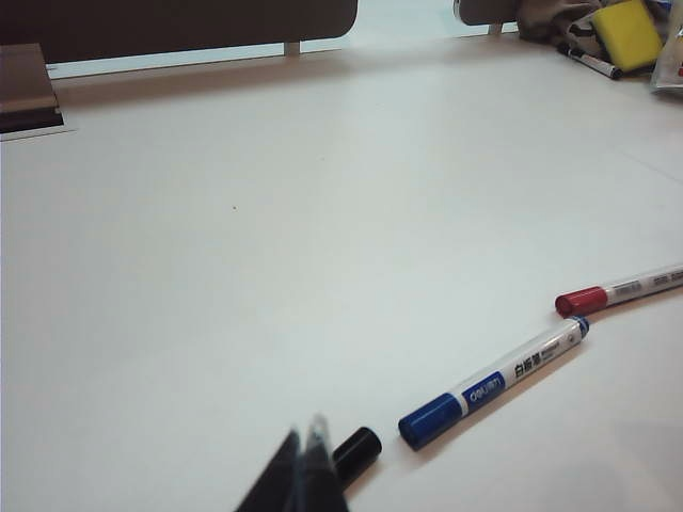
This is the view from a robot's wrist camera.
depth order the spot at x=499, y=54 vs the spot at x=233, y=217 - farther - the spot at x=499, y=54
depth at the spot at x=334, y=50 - 75 cm
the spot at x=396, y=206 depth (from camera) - 42 cm
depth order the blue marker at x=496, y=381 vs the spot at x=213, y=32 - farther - the spot at x=213, y=32
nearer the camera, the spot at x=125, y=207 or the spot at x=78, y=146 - the spot at x=125, y=207
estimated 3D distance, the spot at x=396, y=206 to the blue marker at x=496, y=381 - 20 cm
